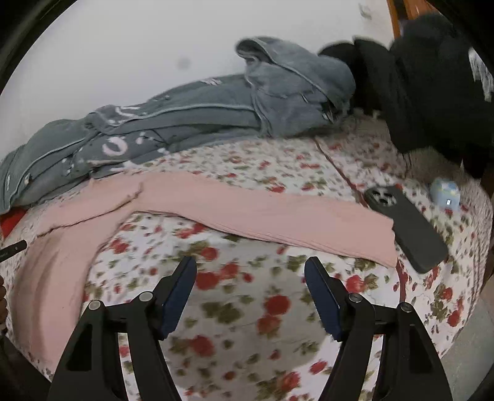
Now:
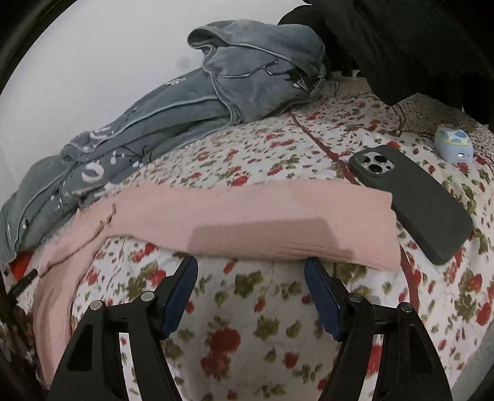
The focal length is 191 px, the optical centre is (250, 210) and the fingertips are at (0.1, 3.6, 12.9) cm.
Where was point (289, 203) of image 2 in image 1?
[325, 215]
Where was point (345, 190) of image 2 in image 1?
[363, 211]
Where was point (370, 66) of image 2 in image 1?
[395, 122]
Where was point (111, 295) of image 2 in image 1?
[154, 264]
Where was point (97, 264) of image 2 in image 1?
[126, 235]
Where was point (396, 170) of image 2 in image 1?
[398, 205]
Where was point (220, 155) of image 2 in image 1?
[253, 163]
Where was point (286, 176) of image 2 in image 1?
[317, 193]
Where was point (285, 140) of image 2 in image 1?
[313, 164]
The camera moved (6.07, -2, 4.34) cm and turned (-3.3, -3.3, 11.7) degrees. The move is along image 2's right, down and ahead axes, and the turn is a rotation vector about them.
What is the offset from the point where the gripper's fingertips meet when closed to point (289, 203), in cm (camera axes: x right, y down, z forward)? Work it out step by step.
Same point in image 1: (325, 215)
Lens distortion: too large to triangulate
Estimated depth ≈ 15.0 cm
Right of the camera = (x − centre x) × depth ÷ focal length = (289 − 250) × 15.0 ÷ 191 = 3.1 cm
Down from the camera = (y − centre y) × depth ÷ focal length = (203 − 210) × 15.0 ÷ 191 = -0.5 cm
Offset = (right, down, depth) − fingertips = (3.1, -0.5, 15.0) − (0.1, 3.6, 12.9) = (3.0, -4.1, 2.1) cm
Would the fingertips close on that exact spot? no
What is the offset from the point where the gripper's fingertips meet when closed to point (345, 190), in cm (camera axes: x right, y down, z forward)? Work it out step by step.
Same point in image 1: (363, 211)
Lens distortion: too large to triangulate
Estimated depth ≈ 14.1 cm
Right of the camera ≈ 7.7 cm
Down from the camera ≈ -1.6 cm
Offset = (right, down, depth) − fingertips = (7.7, -1.6, 14.1) − (0.1, 3.6, 12.9) = (7.6, -5.2, 1.2) cm
Would the fingertips close on that exact spot? no
